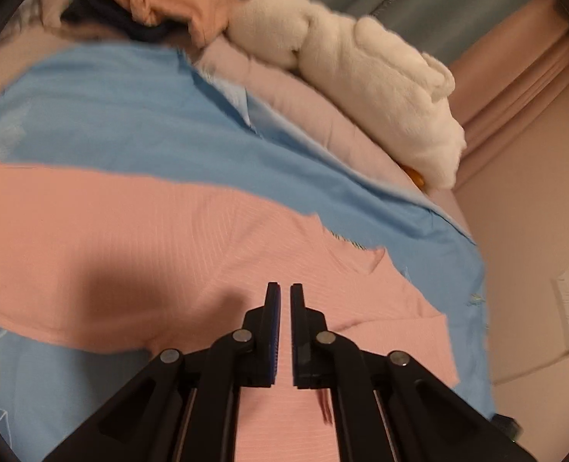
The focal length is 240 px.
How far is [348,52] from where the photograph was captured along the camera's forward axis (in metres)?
0.224

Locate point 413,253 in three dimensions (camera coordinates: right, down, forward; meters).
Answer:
(0.219, 0.039, 0.357)

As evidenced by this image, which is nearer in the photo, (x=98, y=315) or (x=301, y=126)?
(x=98, y=315)

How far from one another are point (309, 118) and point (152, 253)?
23.7cm

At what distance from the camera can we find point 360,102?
0.901 ft

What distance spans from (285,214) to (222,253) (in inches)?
3.20

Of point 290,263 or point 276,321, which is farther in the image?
point 290,263

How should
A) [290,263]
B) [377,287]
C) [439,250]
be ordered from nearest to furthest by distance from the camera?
[290,263]
[377,287]
[439,250]

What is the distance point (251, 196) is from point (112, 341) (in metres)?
0.168

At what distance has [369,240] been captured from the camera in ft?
0.989

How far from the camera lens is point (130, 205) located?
0.474 feet

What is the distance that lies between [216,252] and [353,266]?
15.9 cm

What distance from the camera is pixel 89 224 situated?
11.9cm

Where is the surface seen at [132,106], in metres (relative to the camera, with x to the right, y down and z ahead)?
(-0.153, -0.124, 0.173)

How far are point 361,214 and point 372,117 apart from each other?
0.144 meters

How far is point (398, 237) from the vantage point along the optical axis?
0.334m

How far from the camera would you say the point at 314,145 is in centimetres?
26.4

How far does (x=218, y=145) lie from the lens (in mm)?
213

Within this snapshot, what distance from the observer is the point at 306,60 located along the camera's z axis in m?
0.252

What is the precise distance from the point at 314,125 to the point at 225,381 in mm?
286

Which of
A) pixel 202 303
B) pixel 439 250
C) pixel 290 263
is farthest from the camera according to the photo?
pixel 439 250

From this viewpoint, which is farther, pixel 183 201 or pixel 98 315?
pixel 183 201

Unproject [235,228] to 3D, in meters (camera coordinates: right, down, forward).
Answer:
(-0.041, -0.002, 0.191)
